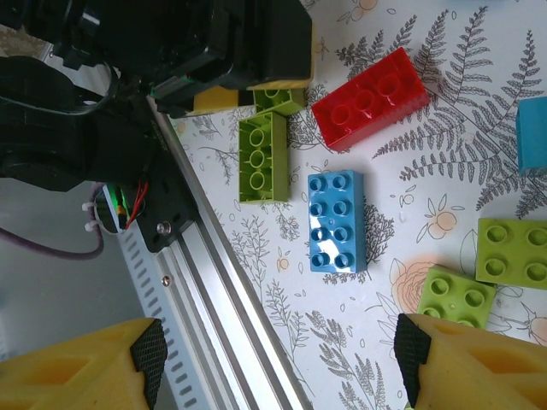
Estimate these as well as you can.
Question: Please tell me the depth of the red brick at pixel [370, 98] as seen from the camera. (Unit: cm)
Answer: 20.1 cm

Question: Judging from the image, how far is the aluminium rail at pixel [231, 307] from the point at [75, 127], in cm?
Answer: 18.8 cm

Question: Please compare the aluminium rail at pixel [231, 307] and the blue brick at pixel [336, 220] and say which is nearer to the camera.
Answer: the blue brick

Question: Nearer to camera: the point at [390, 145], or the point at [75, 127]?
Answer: the point at [390, 145]

